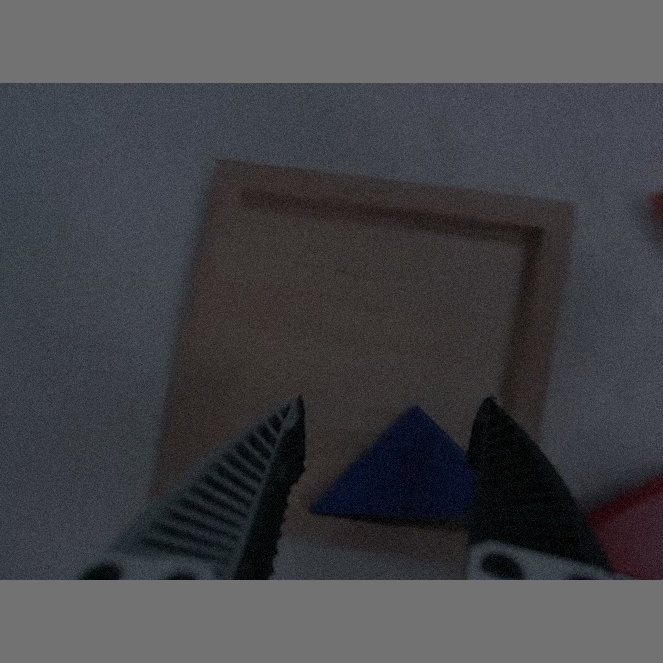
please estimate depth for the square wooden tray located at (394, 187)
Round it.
Approximately 16 centimeters
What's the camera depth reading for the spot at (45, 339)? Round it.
Approximately 16 centimeters
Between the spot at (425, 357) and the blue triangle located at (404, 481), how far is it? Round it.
Approximately 4 centimeters
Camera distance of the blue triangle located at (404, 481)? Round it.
Approximately 15 centimeters
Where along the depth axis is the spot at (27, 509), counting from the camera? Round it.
Approximately 15 centimeters
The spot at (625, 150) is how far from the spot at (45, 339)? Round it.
Approximately 21 centimeters
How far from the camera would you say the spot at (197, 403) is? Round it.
Approximately 15 centimeters
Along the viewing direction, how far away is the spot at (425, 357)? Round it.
Approximately 16 centimeters
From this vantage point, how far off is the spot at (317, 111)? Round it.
Approximately 16 centimeters
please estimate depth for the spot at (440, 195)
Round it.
Approximately 16 centimeters
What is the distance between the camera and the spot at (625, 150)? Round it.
Approximately 16 centimeters
